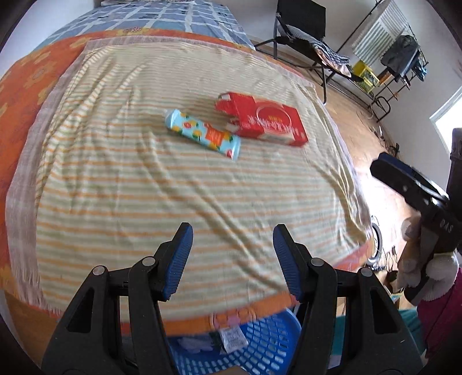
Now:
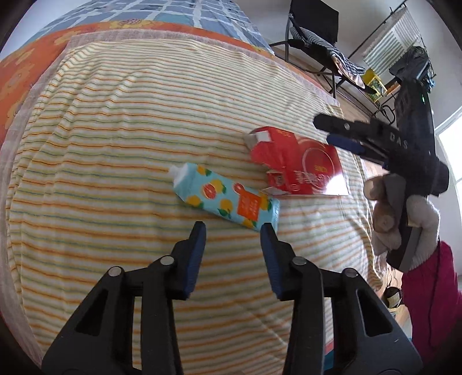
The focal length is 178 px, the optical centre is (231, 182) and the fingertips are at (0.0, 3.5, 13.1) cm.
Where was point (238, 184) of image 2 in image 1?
[207, 123]
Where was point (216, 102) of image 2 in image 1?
[197, 81]
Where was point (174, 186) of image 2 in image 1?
[165, 121]
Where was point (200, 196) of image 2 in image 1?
[181, 126]
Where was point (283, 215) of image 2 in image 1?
[243, 147]
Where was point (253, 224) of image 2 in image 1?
[217, 147]
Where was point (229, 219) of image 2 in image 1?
[199, 141]
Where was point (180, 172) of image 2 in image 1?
[169, 114]
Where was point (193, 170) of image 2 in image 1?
[177, 114]
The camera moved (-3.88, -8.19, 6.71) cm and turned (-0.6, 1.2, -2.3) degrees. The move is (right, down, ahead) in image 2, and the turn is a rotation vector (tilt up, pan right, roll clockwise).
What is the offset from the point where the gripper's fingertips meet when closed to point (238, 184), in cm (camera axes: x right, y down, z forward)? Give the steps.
Same point in image 1: (207, 123)
Lens distortion: small
Corrected for the turn = (207, 123) rotated by (0.6, -1.2, 2.3) degrees = (206, 120)
Parallax in y = 120 - 184 = -64 px
Pixels from centre = 120 - 182 = -62 px
Depth = (focal length * move down - pixels from centre * move ahead) / parallax = (178 * (-8.19) - (-62) * 6.71) / (-64) = (-1457.82 - (-416.02)) / (-64) = -1041.8 / (-64) = 16.3 cm
Right of the camera = (x - centre x) * depth / focal length = (238 - 231) * 16.3 / 178 = 0.6 cm
Down from the camera = (y - centre y) * depth / focal length = (184 - 182) * 16.3 / 178 = 0.2 cm
From the fingertips = (right, down, depth) - fingertips = (0.6, 0.2, 16.3) - (0.0, 3.5, 13.1) = (0.6, -3.3, 3.2) cm
Between the fingers? no
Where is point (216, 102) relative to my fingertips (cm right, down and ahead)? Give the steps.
Same point in image 1: (197, 81)
Lens distortion: too large to triangulate
Depth: about 19.3 cm
Right of the camera: about -1.8 cm
Down from the camera: about -9.3 cm
From the fingertips = (right, down, depth) - fingertips = (-1.8, -9.3, 19.3) - (0.0, 3.5, 13.1) = (-1.8, -12.8, 6.2) cm
Between the fingers? no
